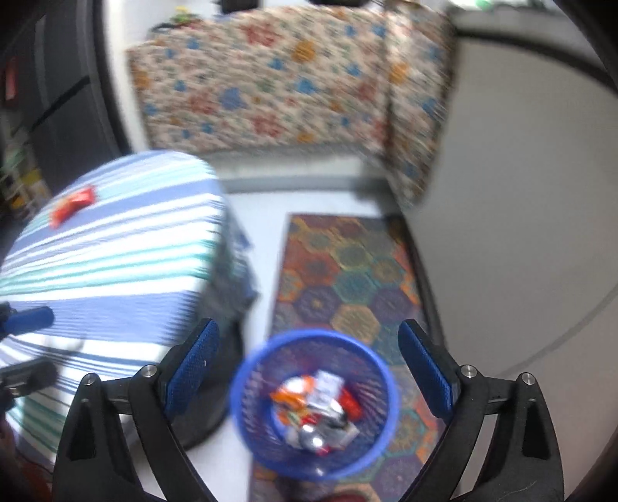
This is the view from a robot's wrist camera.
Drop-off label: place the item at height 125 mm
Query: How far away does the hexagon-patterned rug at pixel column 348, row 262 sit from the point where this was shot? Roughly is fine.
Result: about 80 cm
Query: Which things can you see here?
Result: A blue basket with wrappers in it, a hexagon-patterned mat, a striped cloth, a floral cloth, a pale wall and a black gripper with blue pads.
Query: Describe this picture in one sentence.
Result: A gripper with blue pads is held above a basket of mixed items on a patterned floor mat, with a striped cloth on the left and a floral cloth behind.
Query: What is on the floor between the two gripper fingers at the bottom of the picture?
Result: A blue plastic basket
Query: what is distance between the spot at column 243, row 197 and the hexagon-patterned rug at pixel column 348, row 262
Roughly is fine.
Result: about 57 cm
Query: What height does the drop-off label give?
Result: 125 mm
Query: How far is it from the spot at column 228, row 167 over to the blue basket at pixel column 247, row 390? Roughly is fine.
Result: about 89 cm
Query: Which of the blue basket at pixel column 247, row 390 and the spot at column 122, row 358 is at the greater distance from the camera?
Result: the blue basket at pixel column 247, row 390
